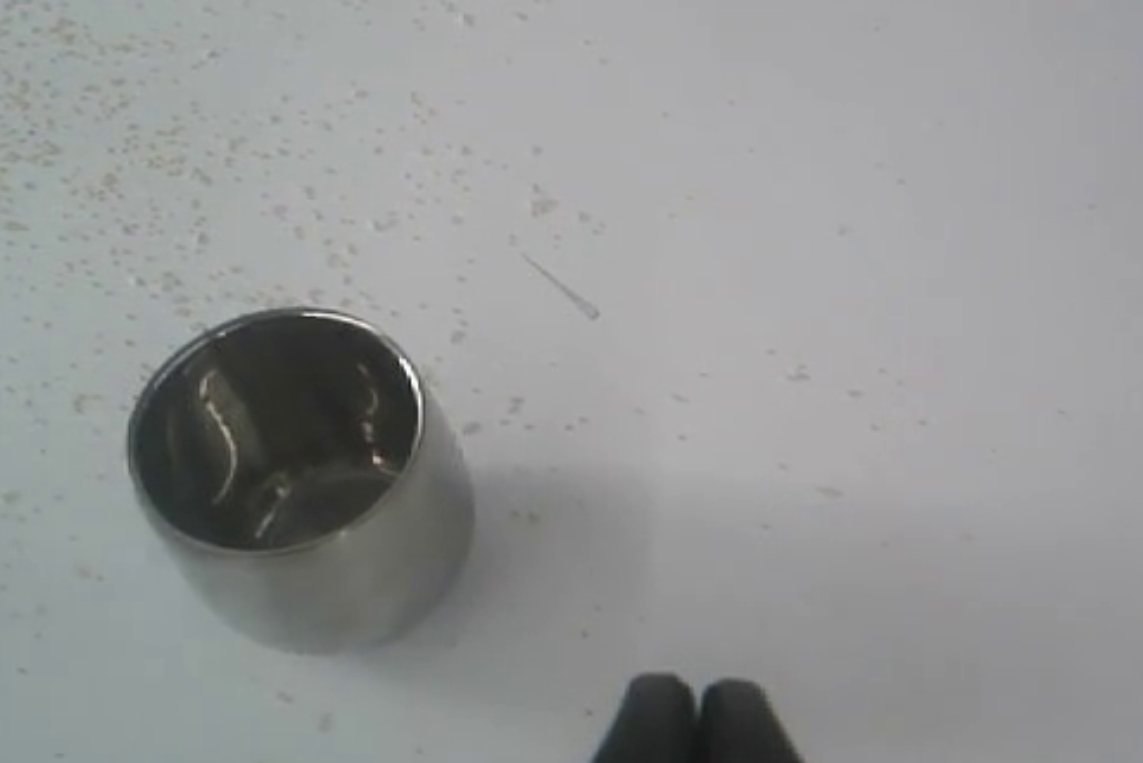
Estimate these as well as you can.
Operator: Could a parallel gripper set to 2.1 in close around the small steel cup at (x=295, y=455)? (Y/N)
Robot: N
